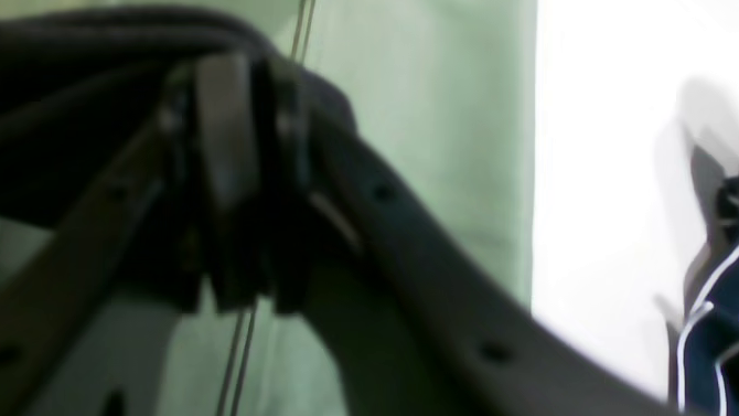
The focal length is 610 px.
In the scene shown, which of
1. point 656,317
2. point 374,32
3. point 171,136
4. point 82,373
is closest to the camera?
point 82,373

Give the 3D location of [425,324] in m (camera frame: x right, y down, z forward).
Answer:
(0.005, 0.012, 0.065)

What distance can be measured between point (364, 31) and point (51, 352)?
0.33 m

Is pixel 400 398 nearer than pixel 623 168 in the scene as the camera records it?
Yes

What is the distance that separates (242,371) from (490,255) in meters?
0.16

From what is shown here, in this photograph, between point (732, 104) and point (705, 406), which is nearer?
point (705, 406)

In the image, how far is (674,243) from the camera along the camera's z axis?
1.513 feet

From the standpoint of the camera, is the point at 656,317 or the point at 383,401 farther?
the point at 656,317

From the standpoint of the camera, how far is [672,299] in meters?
0.45

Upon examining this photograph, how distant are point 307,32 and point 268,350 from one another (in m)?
0.18

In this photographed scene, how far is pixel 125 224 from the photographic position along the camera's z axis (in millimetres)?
74

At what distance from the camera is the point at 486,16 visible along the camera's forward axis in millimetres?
414

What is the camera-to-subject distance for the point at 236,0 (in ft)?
1.07

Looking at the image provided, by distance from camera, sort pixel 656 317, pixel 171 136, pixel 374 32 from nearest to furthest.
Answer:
pixel 171 136, pixel 374 32, pixel 656 317

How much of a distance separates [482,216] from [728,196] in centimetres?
20.8

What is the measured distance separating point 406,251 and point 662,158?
0.44 meters

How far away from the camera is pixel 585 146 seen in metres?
0.44

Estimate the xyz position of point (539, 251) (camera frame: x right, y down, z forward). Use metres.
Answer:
(0.100, 0.025, 0.402)

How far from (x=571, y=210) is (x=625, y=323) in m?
0.08

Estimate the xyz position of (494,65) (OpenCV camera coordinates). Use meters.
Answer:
(0.079, -0.094, 0.410)

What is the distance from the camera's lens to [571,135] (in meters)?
0.43

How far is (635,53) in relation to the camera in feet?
1.57

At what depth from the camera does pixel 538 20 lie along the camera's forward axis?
0.44 meters
